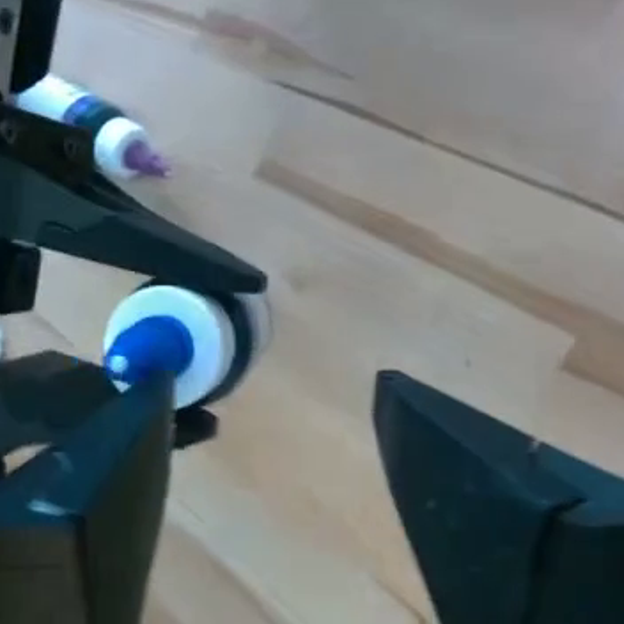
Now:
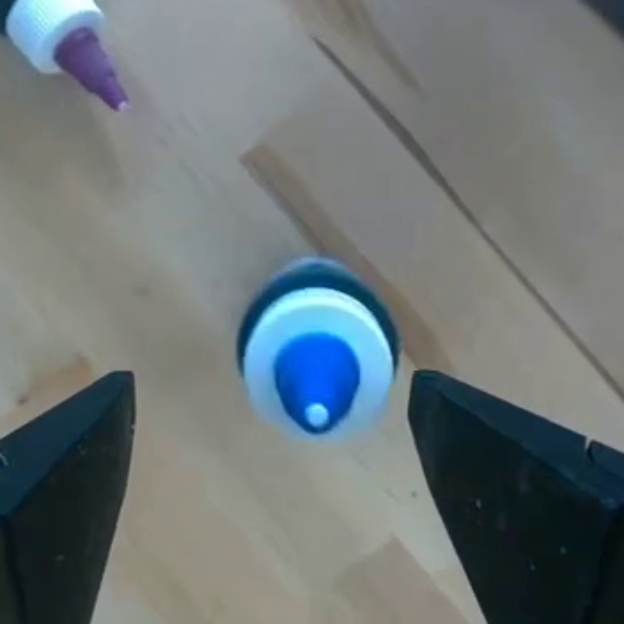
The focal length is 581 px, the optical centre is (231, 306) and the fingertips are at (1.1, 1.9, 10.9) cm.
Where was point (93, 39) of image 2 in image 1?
[140, 144]
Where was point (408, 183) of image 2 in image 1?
[369, 138]
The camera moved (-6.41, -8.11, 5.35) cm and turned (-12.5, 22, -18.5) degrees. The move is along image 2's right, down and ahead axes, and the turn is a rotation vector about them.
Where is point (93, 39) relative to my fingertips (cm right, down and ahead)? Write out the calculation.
Same point in image 1: (140, 144)
Lens distortion: small
With the camera's turn undone = (140, 144) rotated by (12.5, -22, 18.5) degrees = (-38, -106)
Parallax in y = -106 - 39 = -145 px
Pixels from centre = -106 - 306 = -412 px
Depth = (focal length × move down - pixels from centre × move ahead) / parallax = (581 × (-8.11) - (-412) × 5.35) / (-145) = (-4711.91 - (-2204.2)) / (-145) = -2507.71 / (-145) = 17.3 cm
Right of the camera = (x - centre x) × depth / focal length = (93 - 231) × 17.3 / 581 = -4.1 cm
Down from the camera = (y - centre y) × depth / focal length = (39 - 306) × 17.3 / 581 = -8.0 cm
From the fingertips = (right, down, depth) - fingertips = (-4.1, -8.0, 17.3) - (1.1, 1.9, 10.9) = (-5.2, -9.9, 6.4) cm
Between the fingers? no
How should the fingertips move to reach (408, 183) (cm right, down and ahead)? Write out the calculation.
Same point in image 1: (369, 138)
Lens distortion: small
With the camera's turn undone = (369, 138) rotated by (12.5, -22, 18.5) degrees = (218, 19)
Parallax in x = 218 - 408 = -190 px
Pixels from centre = 218 - 231 = -13 px
Depth = (focal length × move right - pixels from centre × move ahead) / parallax = (581 × (-6.41) - (-13) × 5.35) / (-190) = (-3724.21 - (-69.55)) / (-190) = -3654.66 / (-190) = 19.2 cm
Right of the camera = (x - centre x) × depth / focal length = (408 - 231) × 19.2 / 581 = 5.8 cm
Down from the camera = (y - centre y) × depth / focal length = (183 - 306) × 19.2 / 581 = -4.1 cm
From the fingertips = (right, down, depth) - fingertips = (5.8, -4.1, 19.2) - (1.1, 1.9, 10.9) = (4.7, -6.0, 8.3) cm
Between the fingers? no
